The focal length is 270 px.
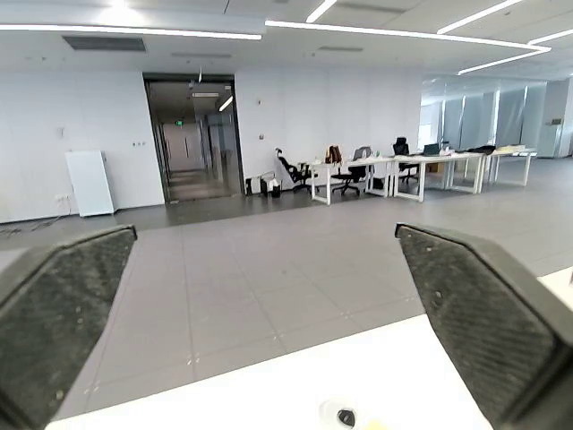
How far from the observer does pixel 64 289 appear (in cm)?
6.4

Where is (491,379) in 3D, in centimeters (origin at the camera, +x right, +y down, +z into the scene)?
(4.4, 3.3, 5.7)

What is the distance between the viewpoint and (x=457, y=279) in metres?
0.067

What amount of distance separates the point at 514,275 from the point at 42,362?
0.100 m

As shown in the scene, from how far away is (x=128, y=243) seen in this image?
0.093 metres

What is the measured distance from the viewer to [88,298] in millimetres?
73

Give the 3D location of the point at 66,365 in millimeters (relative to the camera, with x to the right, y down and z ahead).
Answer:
(-51, 33, 63)

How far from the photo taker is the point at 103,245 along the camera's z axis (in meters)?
0.081

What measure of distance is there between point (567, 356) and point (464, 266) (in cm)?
2.5

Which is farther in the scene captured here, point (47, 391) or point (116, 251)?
point (116, 251)

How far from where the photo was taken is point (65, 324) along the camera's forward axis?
0.064m

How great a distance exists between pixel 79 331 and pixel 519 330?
0.098 meters

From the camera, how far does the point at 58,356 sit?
6.1 centimetres

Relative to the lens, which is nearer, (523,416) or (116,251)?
(523,416)

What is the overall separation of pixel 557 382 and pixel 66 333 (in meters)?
0.100

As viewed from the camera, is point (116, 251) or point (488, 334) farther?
point (116, 251)

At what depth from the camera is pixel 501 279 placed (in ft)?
0.183

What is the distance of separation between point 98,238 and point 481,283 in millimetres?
99

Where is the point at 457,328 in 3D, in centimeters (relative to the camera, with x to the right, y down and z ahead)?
(4.3, 2.6, 6.8)

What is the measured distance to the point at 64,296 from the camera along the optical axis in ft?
0.210
